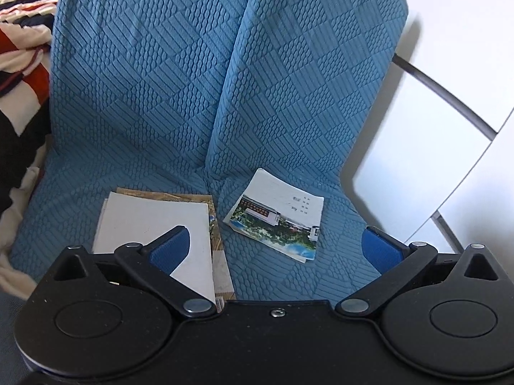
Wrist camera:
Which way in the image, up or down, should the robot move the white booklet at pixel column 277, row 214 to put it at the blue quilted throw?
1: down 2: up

2

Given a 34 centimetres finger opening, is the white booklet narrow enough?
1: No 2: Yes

2

